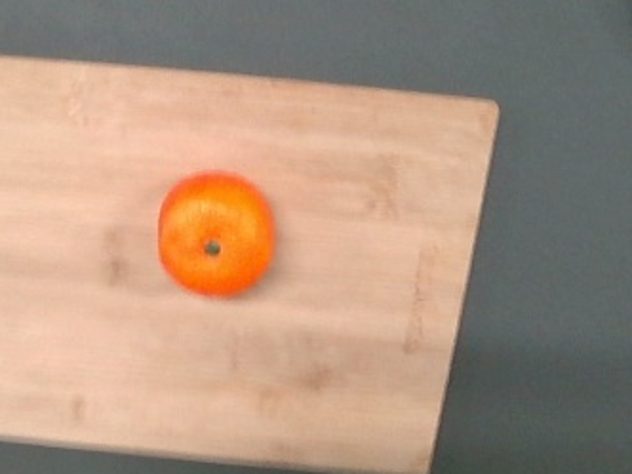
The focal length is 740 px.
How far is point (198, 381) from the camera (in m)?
0.47
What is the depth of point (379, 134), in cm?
42.0
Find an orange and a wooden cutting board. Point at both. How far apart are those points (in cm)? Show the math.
Orange: pixel (216, 219), depth ≈ 38.5 cm
Wooden cutting board: pixel (67, 341), depth ≈ 46.8 cm
Offset in the image plane ≈ 11.4 cm
Depth offset = 46.8 - 38.5 = 8.3 cm
Total distance = sqrt(offset in the image plane^2 + depth offset^2) = sqrt(11.4^2 + 8.3^2) = 14.1 cm
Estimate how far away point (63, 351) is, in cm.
47.1
